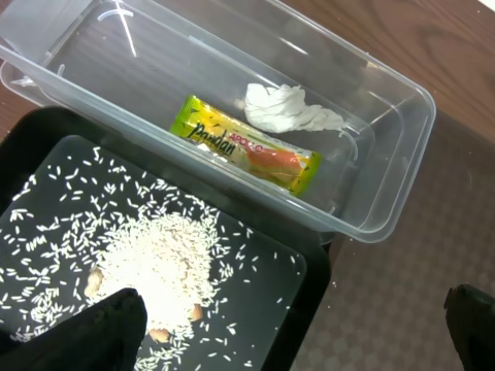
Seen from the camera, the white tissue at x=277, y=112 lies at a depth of 30.4 centimetres.
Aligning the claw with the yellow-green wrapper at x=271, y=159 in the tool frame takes 2.0 centimetres left and 4.2 centimetres down.
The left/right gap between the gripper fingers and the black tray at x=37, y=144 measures 21.0 centimetres left.
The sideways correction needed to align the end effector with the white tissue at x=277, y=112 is 1.4 centimetres left.
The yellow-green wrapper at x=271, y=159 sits 31.0 centimetres from the camera.
